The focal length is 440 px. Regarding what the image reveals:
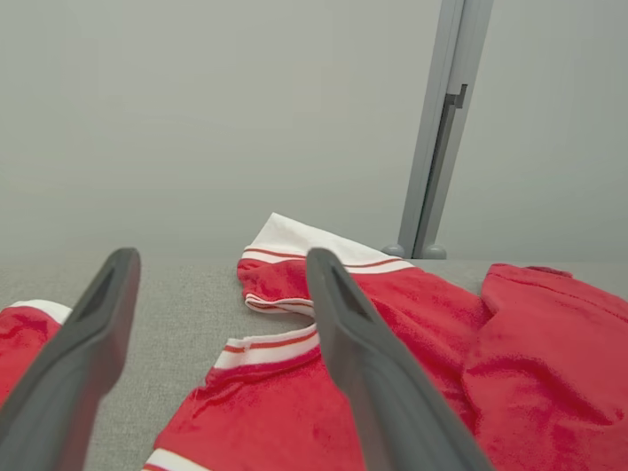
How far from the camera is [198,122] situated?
2.044 feet

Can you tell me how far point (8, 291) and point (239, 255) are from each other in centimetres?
40.3

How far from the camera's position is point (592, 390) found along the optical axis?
25.2 cm

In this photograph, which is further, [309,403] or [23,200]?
[23,200]

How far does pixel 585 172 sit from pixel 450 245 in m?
0.224

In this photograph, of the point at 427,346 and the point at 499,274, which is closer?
the point at 427,346

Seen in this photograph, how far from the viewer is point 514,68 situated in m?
0.653

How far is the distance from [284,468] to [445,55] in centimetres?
59.1

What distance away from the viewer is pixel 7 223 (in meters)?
0.648

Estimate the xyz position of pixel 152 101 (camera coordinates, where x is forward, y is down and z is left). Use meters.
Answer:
(0.600, -0.196, 0.233)

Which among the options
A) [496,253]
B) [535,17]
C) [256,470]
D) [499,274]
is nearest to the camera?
[256,470]

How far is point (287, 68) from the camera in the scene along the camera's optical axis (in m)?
0.609

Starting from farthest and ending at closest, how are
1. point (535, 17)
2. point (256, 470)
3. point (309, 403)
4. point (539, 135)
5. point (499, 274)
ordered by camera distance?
point (539, 135) → point (535, 17) → point (499, 274) → point (309, 403) → point (256, 470)

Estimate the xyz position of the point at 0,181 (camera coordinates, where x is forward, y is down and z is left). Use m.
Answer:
(0.616, -0.087, 0.498)

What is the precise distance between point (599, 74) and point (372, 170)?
0.336 metres

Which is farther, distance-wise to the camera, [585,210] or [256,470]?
[585,210]

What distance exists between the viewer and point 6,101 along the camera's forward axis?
56.8 cm

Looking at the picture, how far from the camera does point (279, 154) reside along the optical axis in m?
0.660

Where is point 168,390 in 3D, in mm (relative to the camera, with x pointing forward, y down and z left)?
(254, 95, 87)

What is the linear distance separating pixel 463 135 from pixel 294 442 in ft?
1.885

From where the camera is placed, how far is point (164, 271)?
1.272 ft

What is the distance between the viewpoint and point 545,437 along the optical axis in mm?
237

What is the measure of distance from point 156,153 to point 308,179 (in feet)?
0.780
